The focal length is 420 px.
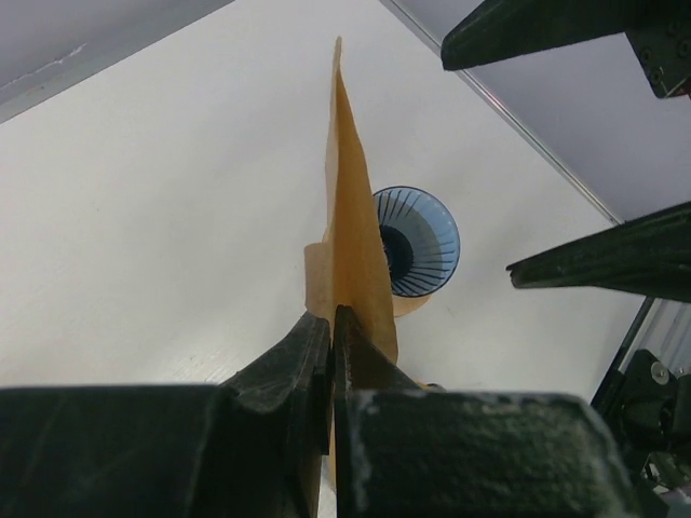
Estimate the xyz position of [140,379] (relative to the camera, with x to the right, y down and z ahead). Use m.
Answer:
(-0.198, 0.110, 0.396)

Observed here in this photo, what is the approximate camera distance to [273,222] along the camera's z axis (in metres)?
0.48

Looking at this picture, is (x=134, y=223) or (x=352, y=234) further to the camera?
(x=134, y=223)

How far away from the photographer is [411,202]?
0.37 m

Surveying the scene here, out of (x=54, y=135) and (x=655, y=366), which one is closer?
(x=54, y=135)

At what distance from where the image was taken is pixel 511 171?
1.979 feet

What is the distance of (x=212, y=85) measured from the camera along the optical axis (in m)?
0.51

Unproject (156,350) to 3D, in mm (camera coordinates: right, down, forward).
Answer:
(-188, 84, 407)

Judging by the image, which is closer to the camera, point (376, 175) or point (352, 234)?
point (352, 234)

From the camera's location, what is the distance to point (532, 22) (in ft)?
0.49

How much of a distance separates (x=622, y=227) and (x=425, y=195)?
25.0cm

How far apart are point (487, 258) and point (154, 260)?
39.5 centimetres

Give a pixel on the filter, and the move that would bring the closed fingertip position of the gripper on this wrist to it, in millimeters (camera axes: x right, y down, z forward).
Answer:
(351,216), offset (5, -31, -17)

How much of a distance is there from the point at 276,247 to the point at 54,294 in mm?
218

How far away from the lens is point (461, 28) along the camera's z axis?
0.15m

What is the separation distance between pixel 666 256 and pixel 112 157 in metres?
0.49

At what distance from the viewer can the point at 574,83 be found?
604 millimetres

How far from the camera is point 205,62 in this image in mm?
518
